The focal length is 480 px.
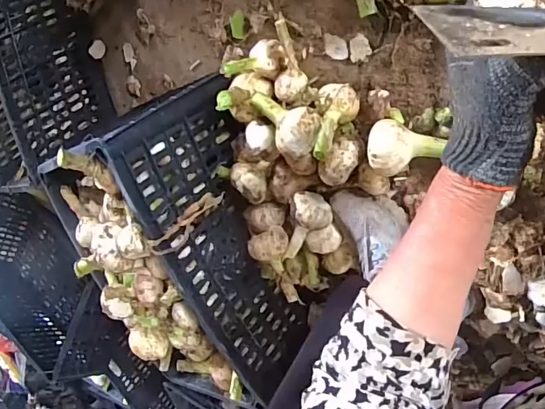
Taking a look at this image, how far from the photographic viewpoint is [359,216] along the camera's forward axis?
0.599 meters

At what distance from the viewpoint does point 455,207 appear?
259 mm

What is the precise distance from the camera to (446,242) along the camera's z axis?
26.8 cm

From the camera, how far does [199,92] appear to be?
0.632m

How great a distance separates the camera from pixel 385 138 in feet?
1.668

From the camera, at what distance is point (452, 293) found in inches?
11.11

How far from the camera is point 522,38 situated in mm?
177

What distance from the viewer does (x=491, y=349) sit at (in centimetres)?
65.9

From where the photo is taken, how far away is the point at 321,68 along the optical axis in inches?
22.62
